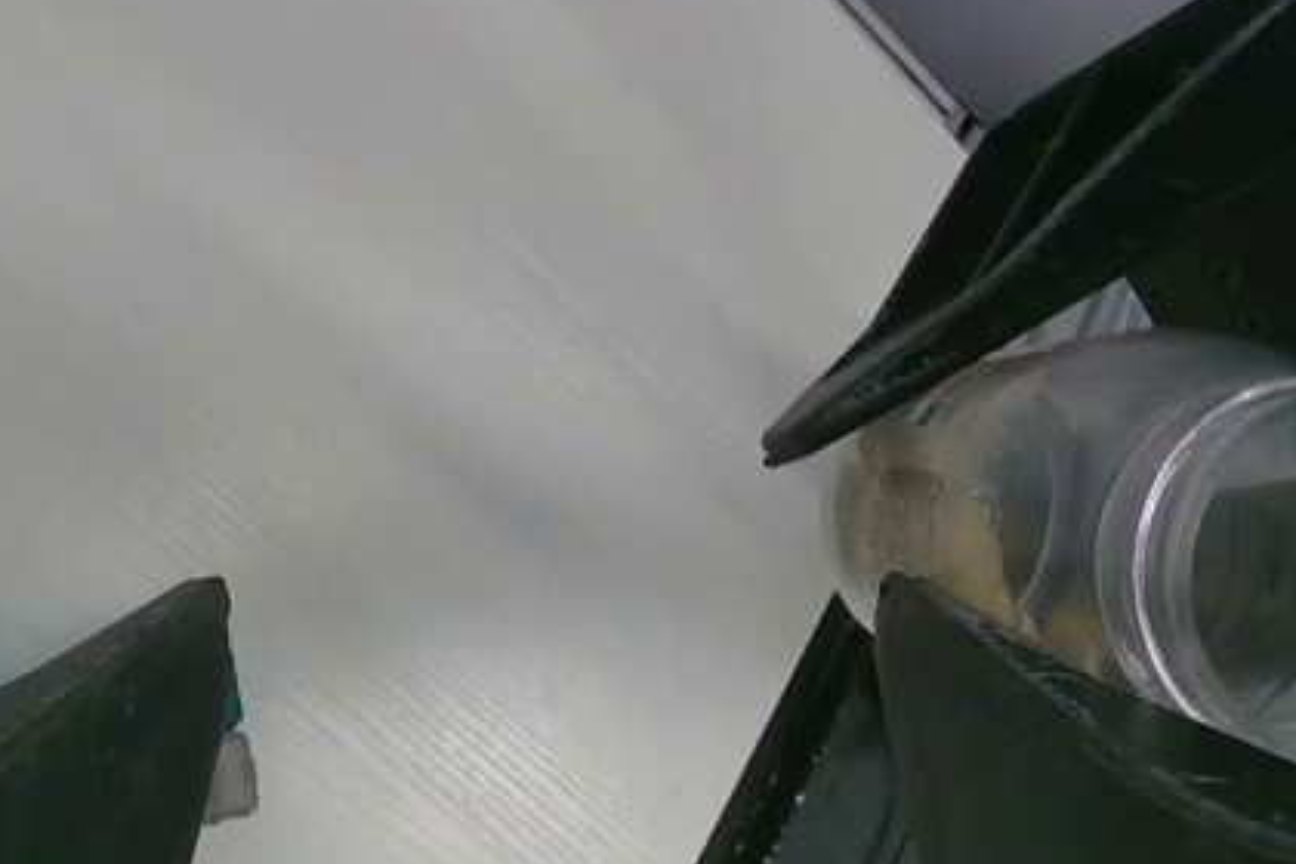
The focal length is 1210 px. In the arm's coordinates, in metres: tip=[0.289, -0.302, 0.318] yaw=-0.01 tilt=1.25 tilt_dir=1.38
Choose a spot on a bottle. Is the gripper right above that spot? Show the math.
Bottle: at (1294, 556)
Where the gripper would land: (132, 765)
Gap right in the picture ≈ 0.060 m
Gap up in the picture ≈ 0.001 m
Picture right, in the arm's axes = (cos(yaw), sin(yaw)) = (cos(-0.01), sin(-0.01)) = (1.000, -0.010)
Picture up, in the arm's axes = (-sin(yaw), cos(yaw)) = (0.010, 1.000)
Move = gap right × picture right + gap up × picture up = 0.060 × (1.000, -0.010) + 0.001 × (0.010, 1.000) = (0.060, 0.000) m
Target = tip + move = (0.289, -0.302) + (0.060, 0.000) = (0.349, -0.302) m
Length of the move = √(0.060² + 0.000²) = 0.060 m
Lined up (within 0.02 m)? 0.060 ≥ 0.02, so no
